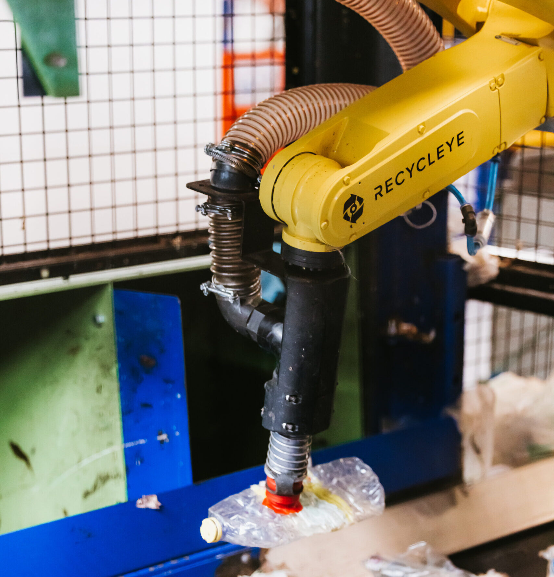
**Question:** Depth reading at the metal hose clamp near (x=235, y=157)?
**Answer:** 150 cm

**Question:** Quick one: depth of the black pipe elbow near (x=255, y=321)?
**Answer:** 157 cm

**Question:** Is the orange corrugated hose near (x=292, y=115) less than 300 cm away from where the picture was taken?
**Answer:** yes

**Question:** From where this photo was taken, how far away is the spiral metal hose near (x=231, y=255)?
**Answer:** 159 cm

